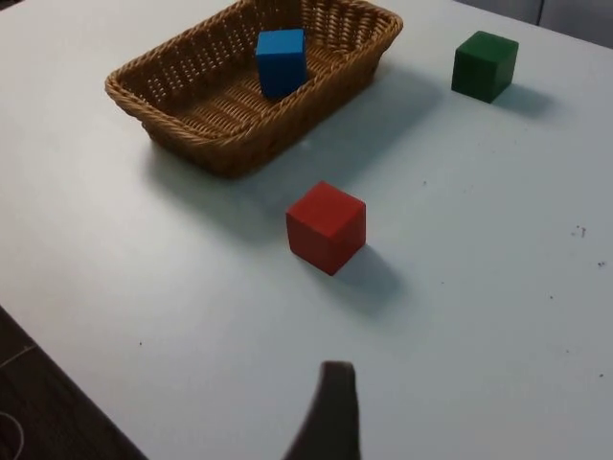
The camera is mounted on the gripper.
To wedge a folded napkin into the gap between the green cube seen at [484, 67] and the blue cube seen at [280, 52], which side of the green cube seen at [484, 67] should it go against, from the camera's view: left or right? Left.
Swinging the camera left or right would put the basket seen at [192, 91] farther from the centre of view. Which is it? Right.
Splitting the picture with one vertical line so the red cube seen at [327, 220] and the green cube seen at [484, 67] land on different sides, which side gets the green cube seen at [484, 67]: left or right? Right.
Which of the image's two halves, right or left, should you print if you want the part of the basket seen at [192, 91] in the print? Left.
